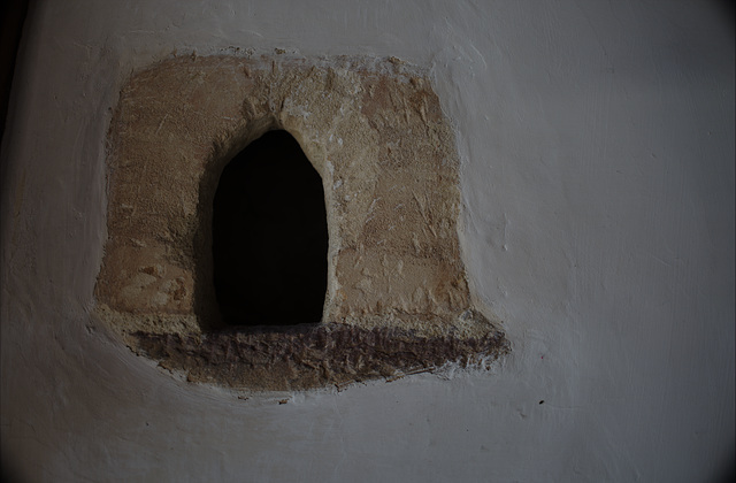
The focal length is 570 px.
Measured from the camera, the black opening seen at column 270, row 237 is 49.2 inches away.
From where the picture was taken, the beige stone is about 38.8 inches away.
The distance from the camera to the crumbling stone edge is 38.3 inches.
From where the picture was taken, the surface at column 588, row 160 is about 39.8 inches away.
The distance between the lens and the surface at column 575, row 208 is 39.6 inches.
